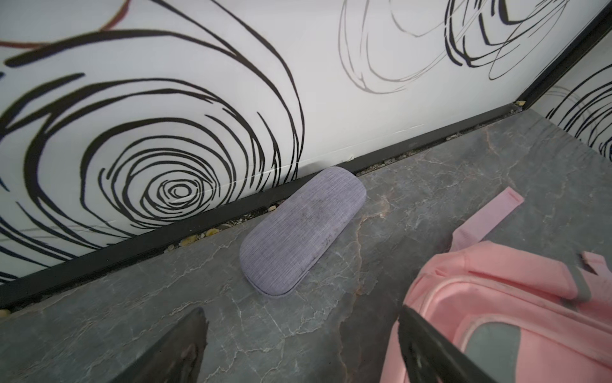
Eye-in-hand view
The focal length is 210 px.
The straight-line distance between the gripper tips and the grey-lilac fabric case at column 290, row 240 is 4.1 inches.
The straight-line distance between the gripper tips and the pink strap at column 470, row 233 is 10.9 inches.
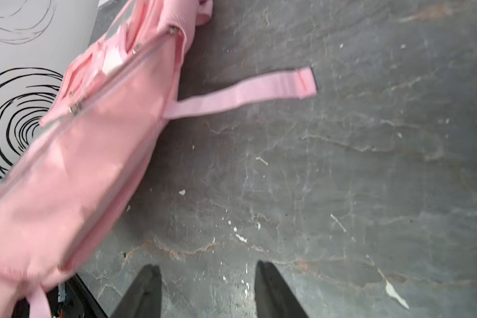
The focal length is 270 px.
The straight-line distance between the gripper tips and the pink strap at column 280, row 85 is 8.5 inches.
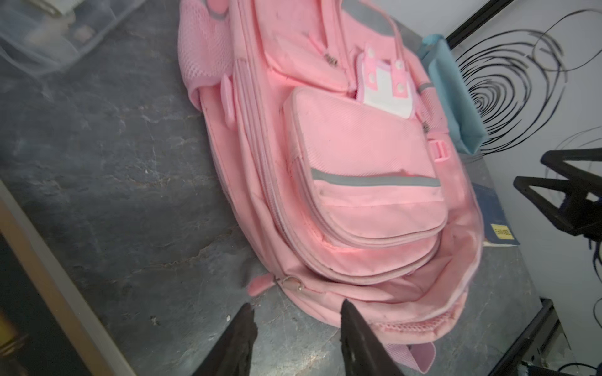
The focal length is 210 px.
The straight-line distance between the gripper tips and the pink strap at column 412, row 359 is 8.1 inches.
